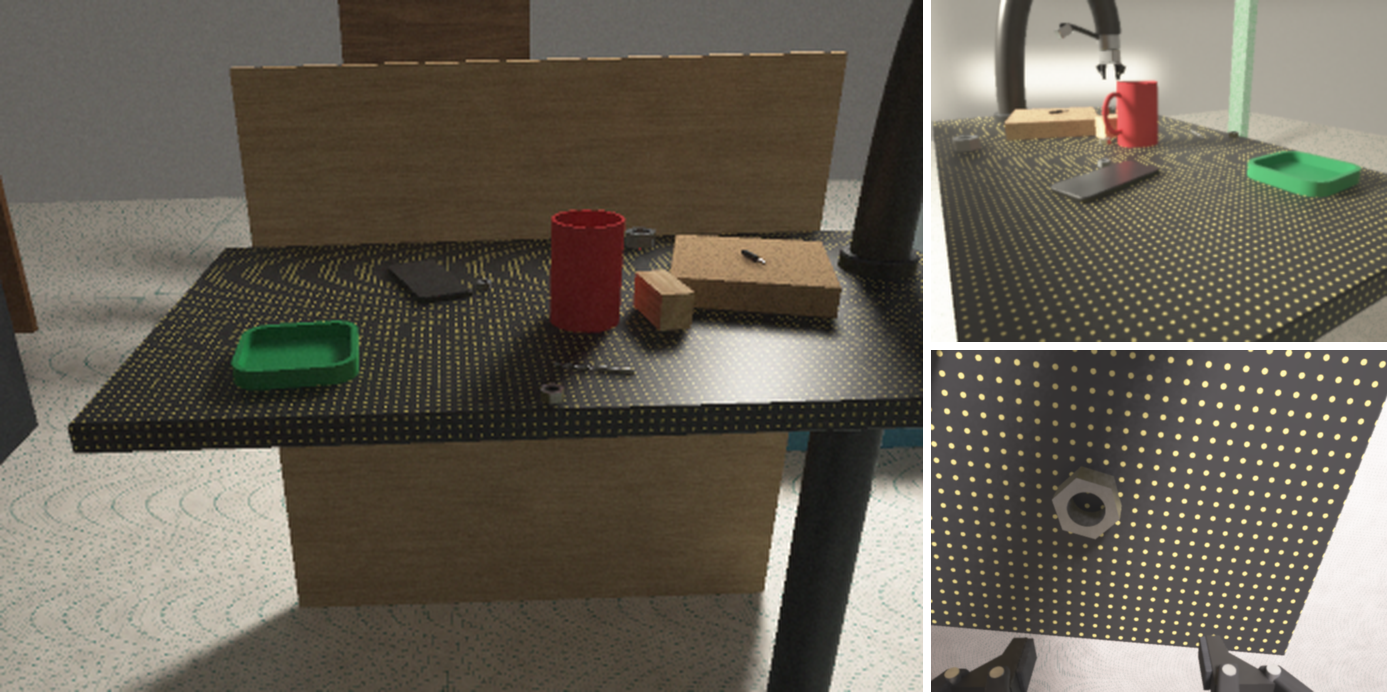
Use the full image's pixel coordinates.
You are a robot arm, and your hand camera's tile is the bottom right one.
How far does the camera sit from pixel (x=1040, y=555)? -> 24.0 centimeters.
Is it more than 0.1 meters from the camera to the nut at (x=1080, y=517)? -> Yes.
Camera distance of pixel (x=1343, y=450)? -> 21.3 centimeters.
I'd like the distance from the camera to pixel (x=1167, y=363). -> 18.9 centimeters.
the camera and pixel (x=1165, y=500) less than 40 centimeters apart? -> Yes.
